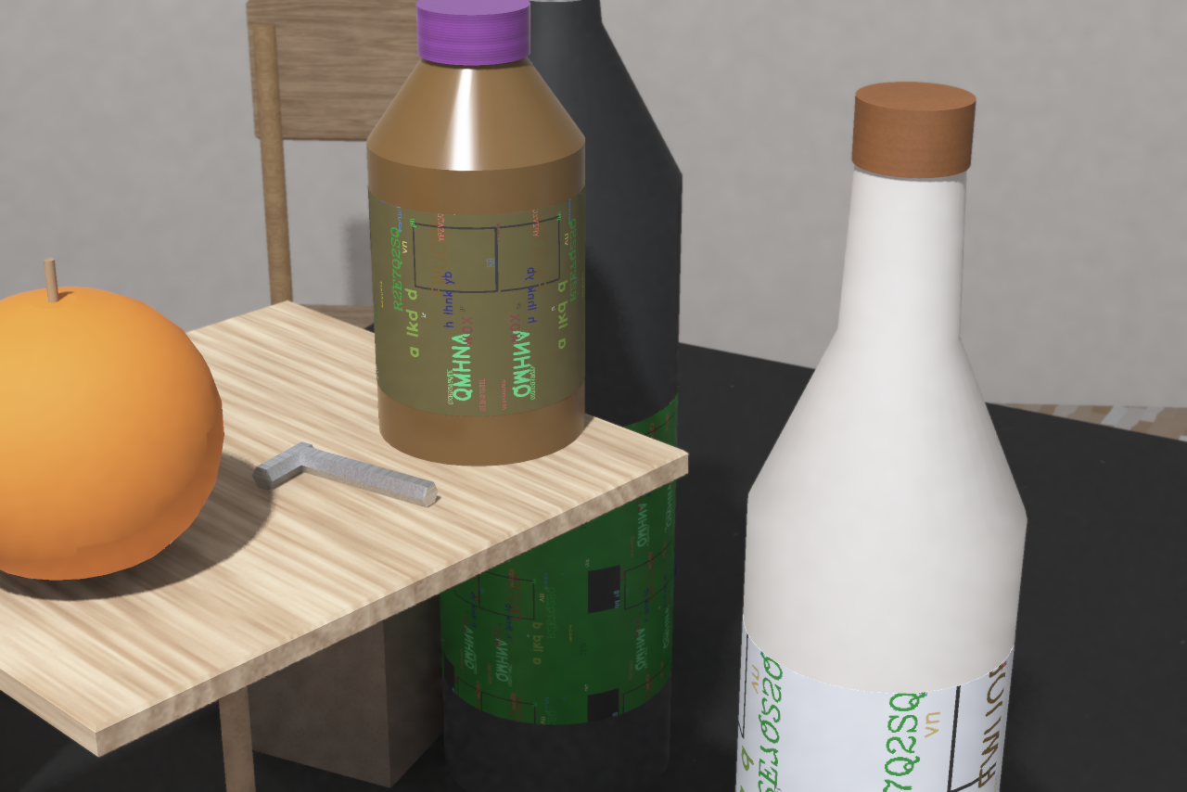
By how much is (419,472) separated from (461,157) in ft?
0.289

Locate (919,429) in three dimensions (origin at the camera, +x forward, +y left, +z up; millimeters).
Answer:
(484, -84, -9)

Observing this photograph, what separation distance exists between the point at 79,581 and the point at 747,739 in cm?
19.3

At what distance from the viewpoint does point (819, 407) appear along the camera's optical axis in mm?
497

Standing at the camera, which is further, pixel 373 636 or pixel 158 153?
pixel 158 153

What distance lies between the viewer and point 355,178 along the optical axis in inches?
125.40

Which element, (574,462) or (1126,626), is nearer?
(574,462)

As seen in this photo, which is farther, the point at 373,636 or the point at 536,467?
the point at 373,636

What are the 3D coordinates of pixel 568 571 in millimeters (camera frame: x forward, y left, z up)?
(659, 9, -61)

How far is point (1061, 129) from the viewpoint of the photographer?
3.088m

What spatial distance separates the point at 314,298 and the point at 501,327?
2814mm

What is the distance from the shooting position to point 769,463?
1.689ft

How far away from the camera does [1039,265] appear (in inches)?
125.25

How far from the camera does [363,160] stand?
3.172 meters

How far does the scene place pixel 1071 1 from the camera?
3006mm

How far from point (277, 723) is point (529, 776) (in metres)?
0.104

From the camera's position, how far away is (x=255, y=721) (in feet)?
2.395
